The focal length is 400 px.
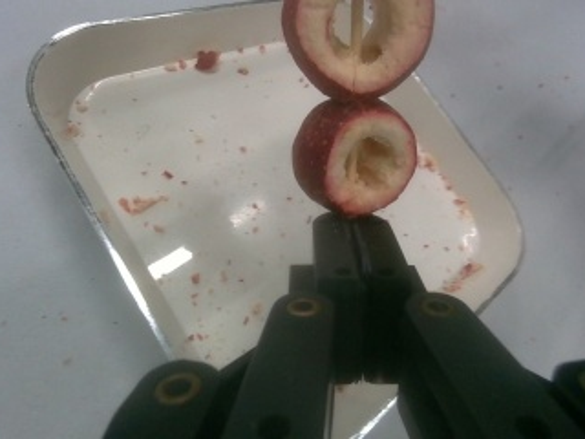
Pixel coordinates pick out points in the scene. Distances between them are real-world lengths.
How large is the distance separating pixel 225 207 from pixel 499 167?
6.06 inches

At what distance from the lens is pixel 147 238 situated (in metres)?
0.124

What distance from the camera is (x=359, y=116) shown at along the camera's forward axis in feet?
0.251

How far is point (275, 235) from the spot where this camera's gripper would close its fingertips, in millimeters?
34

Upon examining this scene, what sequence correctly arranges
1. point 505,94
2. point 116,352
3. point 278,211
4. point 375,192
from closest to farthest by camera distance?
1. point 375,192
2. point 116,352
3. point 278,211
4. point 505,94

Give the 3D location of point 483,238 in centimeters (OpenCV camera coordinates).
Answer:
(8.6, 0.9, 17.4)

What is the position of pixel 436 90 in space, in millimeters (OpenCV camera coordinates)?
(79, -71, 215)

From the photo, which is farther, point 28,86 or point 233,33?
point 233,33

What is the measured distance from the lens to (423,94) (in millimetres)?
180

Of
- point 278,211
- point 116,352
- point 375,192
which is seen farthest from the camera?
point 278,211

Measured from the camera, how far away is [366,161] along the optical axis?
85 mm

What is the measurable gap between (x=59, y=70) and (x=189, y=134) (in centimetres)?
4.3

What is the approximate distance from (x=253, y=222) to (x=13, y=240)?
0.069m

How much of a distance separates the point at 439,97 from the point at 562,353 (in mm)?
140

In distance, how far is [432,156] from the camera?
0.609 feet

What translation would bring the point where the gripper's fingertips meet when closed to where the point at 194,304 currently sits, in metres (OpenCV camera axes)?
(-0.044, 0.018, 0.008)

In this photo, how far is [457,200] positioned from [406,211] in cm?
3.2

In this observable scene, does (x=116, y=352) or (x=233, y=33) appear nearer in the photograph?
(x=116, y=352)

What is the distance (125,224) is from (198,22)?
0.267 feet

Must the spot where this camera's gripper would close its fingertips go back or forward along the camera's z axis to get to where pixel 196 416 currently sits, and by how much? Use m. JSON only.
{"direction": "back", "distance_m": 0.062}

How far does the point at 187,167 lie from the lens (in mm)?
139

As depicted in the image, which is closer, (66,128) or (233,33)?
(66,128)

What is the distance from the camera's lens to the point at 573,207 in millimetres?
219

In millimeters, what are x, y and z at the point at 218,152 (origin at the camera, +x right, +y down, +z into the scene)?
(-27, -24, 145)

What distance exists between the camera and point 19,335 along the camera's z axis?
10.5 centimetres

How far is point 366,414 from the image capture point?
11.4 cm

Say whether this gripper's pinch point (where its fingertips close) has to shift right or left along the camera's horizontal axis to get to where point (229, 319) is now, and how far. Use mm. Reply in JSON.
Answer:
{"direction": "left", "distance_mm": 34}
